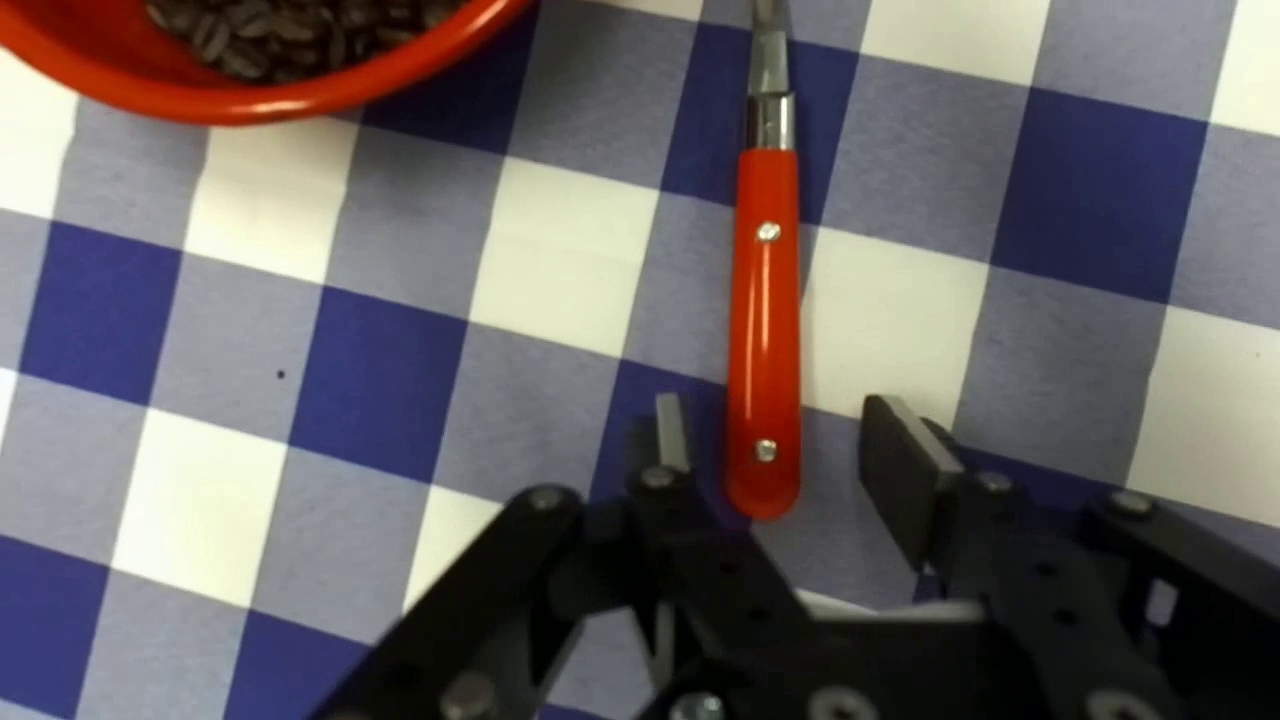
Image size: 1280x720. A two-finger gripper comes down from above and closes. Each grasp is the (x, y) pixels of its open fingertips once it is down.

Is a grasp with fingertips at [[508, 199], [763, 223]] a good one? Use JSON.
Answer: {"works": false, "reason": "finger_hits_object"}

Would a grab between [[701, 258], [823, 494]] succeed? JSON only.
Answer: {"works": false, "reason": "slips"}

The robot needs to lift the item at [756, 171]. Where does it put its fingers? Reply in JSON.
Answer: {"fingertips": [[685, 316], [842, 301]]}

